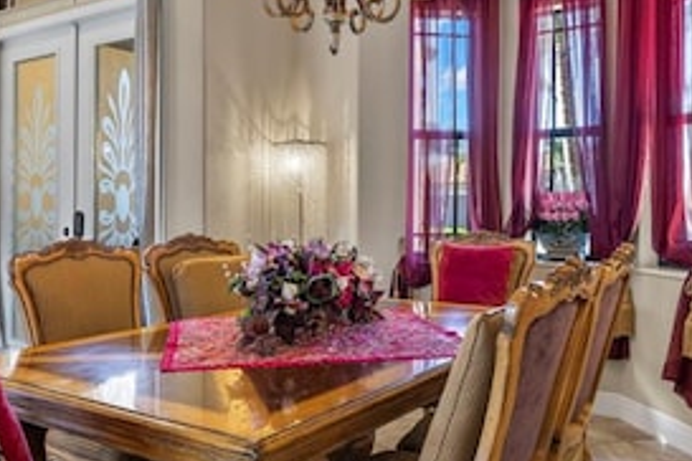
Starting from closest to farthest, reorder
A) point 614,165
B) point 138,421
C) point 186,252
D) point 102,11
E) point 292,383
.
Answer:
point 138,421
point 292,383
point 186,252
point 614,165
point 102,11

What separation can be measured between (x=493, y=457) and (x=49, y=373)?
119 cm

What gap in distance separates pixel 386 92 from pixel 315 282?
8.02 ft

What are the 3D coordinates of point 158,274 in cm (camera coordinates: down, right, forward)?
(20, -83, 302)

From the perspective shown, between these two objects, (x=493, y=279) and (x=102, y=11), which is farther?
(x=102, y=11)

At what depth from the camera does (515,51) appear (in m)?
4.42

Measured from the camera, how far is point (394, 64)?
4391mm

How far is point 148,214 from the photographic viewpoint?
422 cm

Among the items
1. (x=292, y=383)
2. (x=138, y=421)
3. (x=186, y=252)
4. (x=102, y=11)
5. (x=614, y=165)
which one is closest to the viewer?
(x=138, y=421)

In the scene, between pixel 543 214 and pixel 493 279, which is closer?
pixel 493 279

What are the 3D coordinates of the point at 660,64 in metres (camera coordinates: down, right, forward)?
(-0.86, 1.62, 3.63)

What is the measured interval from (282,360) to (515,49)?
3148 millimetres

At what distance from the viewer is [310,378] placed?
1.80 m

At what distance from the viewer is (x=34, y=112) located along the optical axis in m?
5.13

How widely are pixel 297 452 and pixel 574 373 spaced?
0.87 meters

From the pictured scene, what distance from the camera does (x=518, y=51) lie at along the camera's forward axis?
14.2 feet

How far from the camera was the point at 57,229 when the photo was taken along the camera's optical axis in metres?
5.02

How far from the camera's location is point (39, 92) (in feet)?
16.7

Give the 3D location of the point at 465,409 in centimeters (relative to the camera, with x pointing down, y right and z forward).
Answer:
(36, 24, 140)

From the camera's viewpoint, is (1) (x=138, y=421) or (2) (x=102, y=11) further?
(2) (x=102, y=11)

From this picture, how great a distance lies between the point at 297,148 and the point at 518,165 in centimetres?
136

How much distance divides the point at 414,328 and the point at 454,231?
1966 millimetres

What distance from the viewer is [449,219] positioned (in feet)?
14.2
